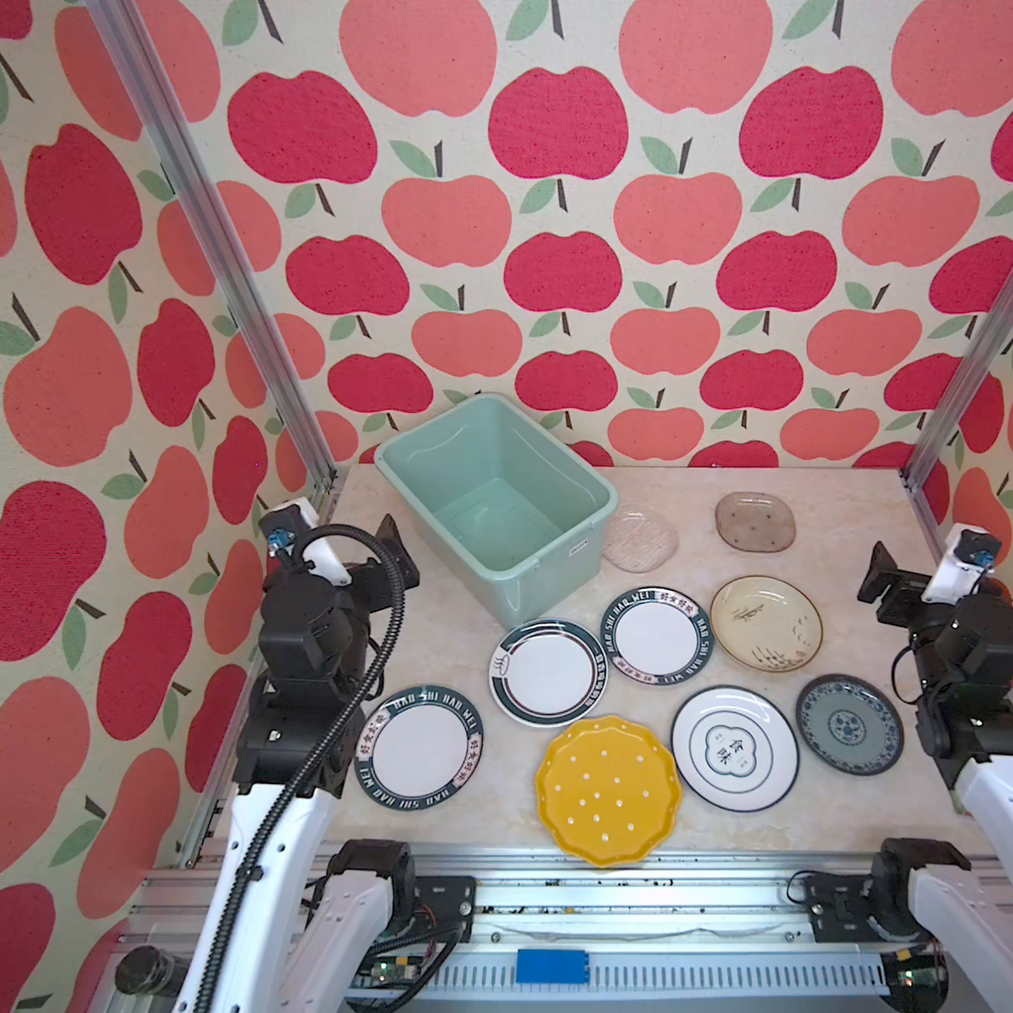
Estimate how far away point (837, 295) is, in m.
1.000
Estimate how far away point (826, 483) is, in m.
1.223
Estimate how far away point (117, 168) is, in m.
0.727
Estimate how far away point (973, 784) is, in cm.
54.7
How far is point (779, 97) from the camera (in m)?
0.804
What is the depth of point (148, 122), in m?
0.773
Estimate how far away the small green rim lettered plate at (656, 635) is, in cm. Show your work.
Actual size ≈ 17.8 cm
Endpoints: (601, 635), (712, 635)
Size in the image = 712 - 601 = 111 px
Focal length ≈ 620 px
Depth = focal length * actual size / size in the image = 620 * 17.8 / 111 = 99.4 cm
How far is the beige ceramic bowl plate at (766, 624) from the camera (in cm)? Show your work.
Actual size ≈ 15.7 cm
Endpoints: (754, 669), (779, 578)
Size in the image = sqrt((779 - 754)^2 + (669 - 578)^2) = 94 px
Depth = focal length * actual size / size in the image = 620 * 15.7 / 94 = 103.6 cm
